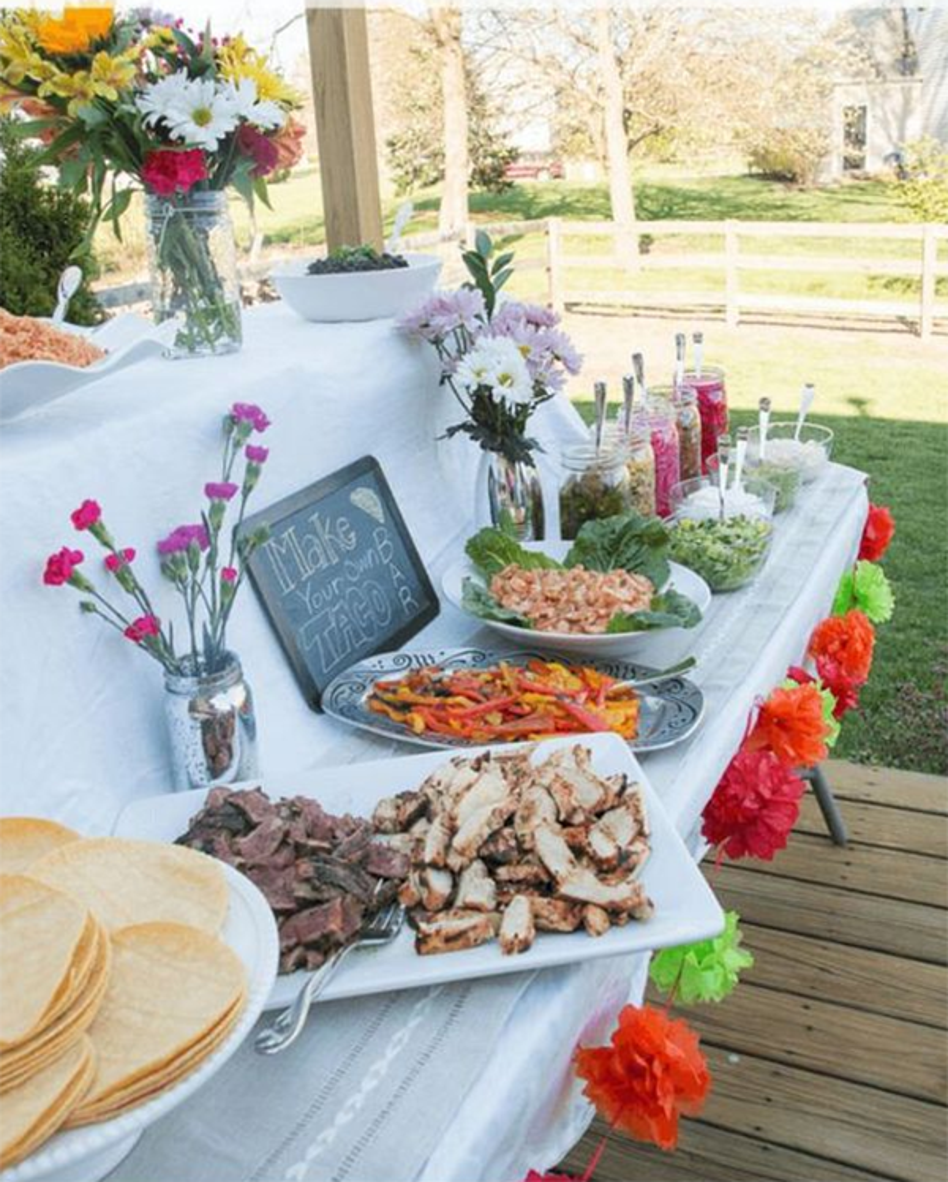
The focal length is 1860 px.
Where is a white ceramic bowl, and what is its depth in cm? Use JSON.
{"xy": [571, 640], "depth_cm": 175.1}
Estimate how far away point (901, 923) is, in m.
2.27
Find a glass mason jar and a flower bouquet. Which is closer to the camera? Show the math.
Glass mason jar: pixel (195, 272), depth ≈ 186.6 cm
Flower bouquet: pixel (207, 609), depth ≈ 157.9 cm
Depths: 157.9 < 186.6
Answer: flower bouquet
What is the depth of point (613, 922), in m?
1.33
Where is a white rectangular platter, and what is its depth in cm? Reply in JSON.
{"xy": [471, 963], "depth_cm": 130.5}
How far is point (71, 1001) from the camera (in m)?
1.15
